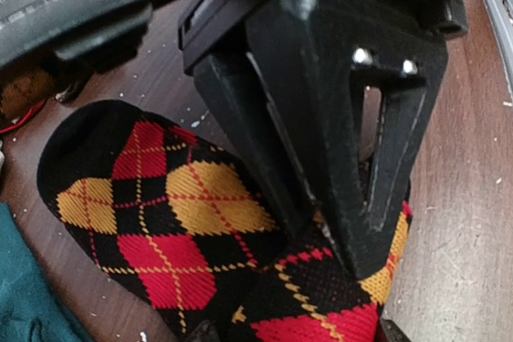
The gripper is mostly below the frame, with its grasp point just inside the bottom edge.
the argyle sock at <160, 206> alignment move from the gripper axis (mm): 60 left, 23 up
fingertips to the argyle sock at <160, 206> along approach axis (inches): 1.8
